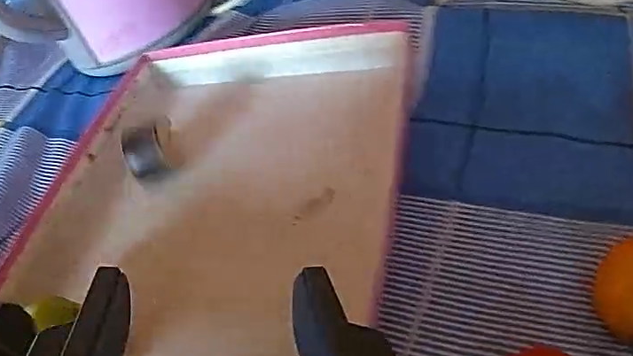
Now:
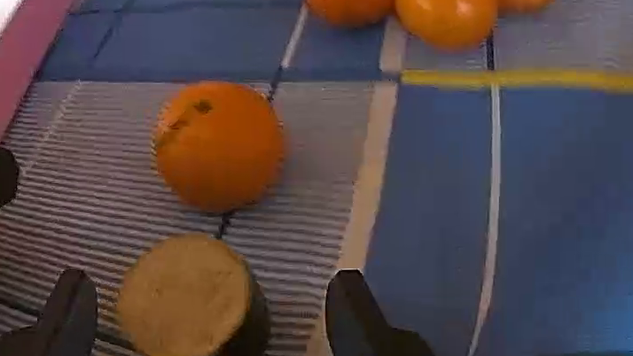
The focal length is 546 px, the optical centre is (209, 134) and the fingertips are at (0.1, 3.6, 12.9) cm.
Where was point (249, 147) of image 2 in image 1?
out of view
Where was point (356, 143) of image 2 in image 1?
out of view
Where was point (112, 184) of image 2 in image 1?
[538, 318]
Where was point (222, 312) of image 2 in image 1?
out of view
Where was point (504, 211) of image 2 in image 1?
out of view
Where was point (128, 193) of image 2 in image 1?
[559, 328]
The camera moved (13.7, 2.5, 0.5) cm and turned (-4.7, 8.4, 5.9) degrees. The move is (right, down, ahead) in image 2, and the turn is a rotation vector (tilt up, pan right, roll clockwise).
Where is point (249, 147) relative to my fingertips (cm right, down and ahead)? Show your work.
In image 1: out of view, so can't triangulate
Depth: about 15.4 cm
Right of the camera = (x - centre x) * depth / focal length = (249 - 209) * 15.4 / 546 = 1.1 cm
Down from the camera = (y - centre y) * depth / focal length = (147 - 134) * 15.4 / 546 = 0.4 cm
From the fingertips = (right, down, depth) - fingertips = (1.1, 0.4, 15.4) - (0.1, 3.6, 12.9) = (1.0, -3.2, 2.5) cm
Is that point where the fingertips would close? no
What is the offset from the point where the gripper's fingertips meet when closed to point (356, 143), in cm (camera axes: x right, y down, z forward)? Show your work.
In image 1: out of view, so can't triangulate
Depth: about 16.9 cm
Right of the camera: about 4.7 cm
Down from the camera: about 0.3 cm
From the fingertips = (right, down, depth) - fingertips = (4.7, 0.3, 16.9) - (0.1, 3.6, 12.9) = (4.6, -3.3, 4.0) cm
Is that point where the fingertips would close? no
